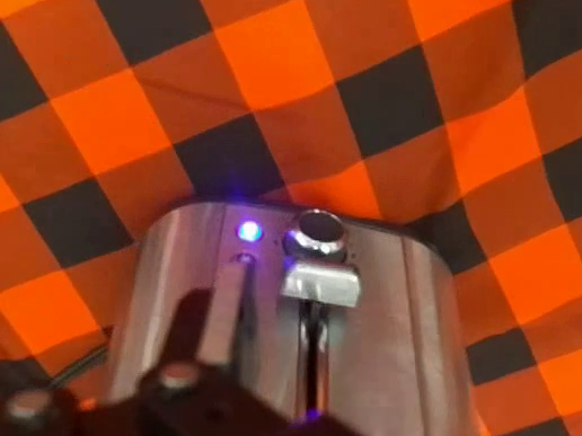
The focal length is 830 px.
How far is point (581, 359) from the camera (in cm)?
43.4
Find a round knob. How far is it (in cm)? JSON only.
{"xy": [317, 229], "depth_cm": 33.6}
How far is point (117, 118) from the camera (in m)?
0.359
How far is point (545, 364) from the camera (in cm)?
43.5
